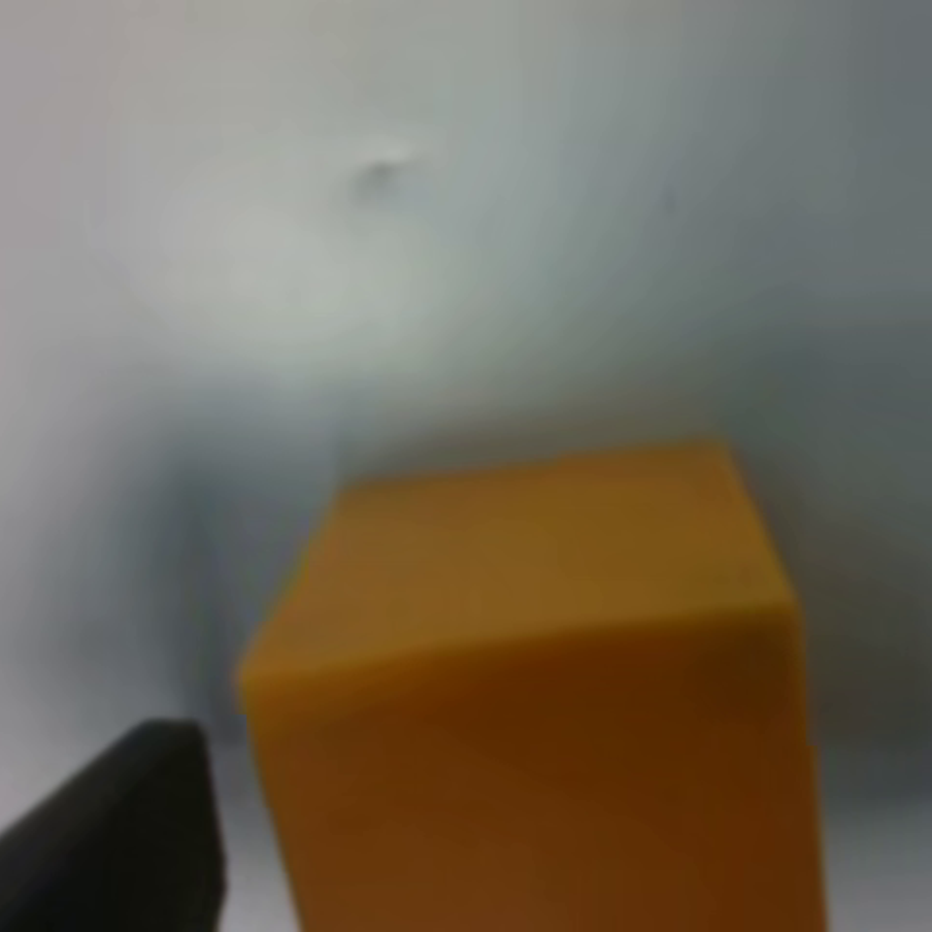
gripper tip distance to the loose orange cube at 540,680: 3.5 cm
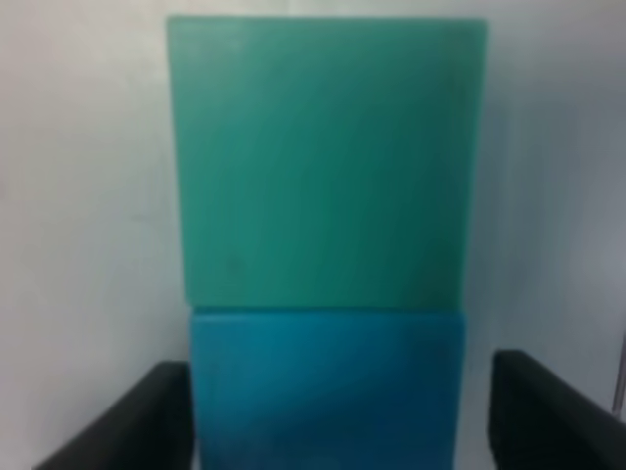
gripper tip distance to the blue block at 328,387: 2.9 cm
